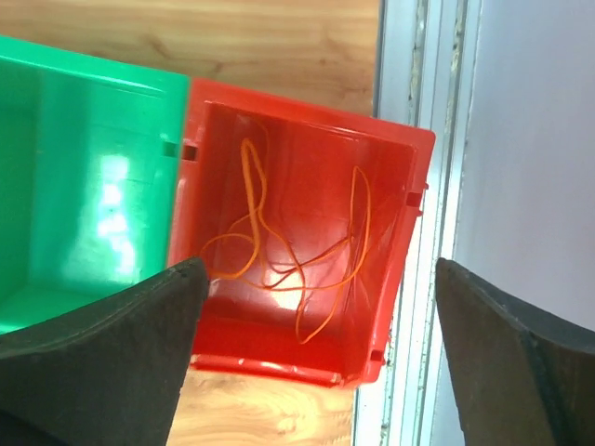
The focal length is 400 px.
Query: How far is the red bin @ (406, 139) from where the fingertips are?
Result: Approximately 0.086 m.
